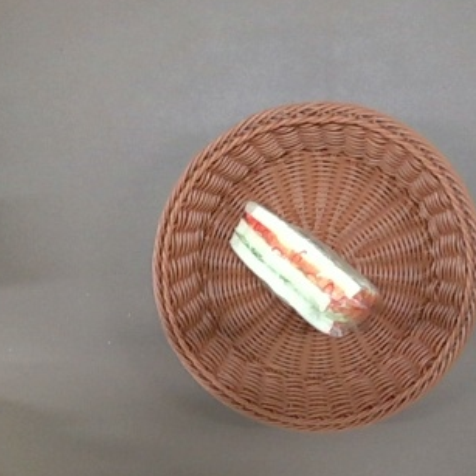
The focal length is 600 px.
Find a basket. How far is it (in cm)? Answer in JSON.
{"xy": [224, 366], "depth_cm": 57.4}
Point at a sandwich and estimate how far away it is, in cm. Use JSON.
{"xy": [303, 267], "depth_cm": 48.5}
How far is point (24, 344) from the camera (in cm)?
61.6
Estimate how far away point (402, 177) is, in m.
0.542
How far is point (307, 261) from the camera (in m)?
0.484
